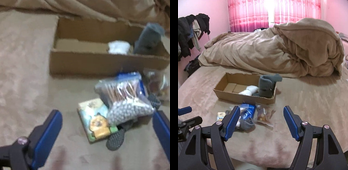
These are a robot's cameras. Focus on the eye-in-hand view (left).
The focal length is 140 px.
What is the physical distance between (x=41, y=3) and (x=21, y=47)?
0.618 ft

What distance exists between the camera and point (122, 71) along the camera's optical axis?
0.28m

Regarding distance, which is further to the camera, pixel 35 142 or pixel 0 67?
pixel 0 67

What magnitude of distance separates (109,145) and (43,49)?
254 mm

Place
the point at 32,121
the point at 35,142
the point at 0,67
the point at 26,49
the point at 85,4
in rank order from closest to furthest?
1. the point at 35,142
2. the point at 32,121
3. the point at 0,67
4. the point at 26,49
5. the point at 85,4

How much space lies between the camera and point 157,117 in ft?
0.33

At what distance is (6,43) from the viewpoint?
0.32m

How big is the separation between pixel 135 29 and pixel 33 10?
14.31 inches

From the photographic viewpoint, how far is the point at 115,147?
0.21 m

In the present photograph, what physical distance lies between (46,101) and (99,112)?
96 mm

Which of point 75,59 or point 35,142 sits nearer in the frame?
point 35,142

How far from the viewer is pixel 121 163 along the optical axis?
20.4 centimetres

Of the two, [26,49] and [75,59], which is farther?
[26,49]

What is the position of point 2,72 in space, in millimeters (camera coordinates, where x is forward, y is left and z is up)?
(269, 182, 24)

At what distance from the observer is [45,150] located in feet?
0.29

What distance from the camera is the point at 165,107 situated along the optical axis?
10.52 inches

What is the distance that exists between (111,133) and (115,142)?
0.059 ft

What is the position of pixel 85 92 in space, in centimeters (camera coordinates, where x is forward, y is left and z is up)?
(26.6, -0.1, -1.4)

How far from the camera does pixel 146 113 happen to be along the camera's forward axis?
19.9 cm

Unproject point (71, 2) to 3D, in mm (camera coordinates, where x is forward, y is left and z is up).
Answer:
(390, 51, 256)

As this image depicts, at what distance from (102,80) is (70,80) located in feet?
0.21

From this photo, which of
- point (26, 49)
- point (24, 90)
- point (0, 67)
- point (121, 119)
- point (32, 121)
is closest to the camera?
point (121, 119)

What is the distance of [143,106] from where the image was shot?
195mm
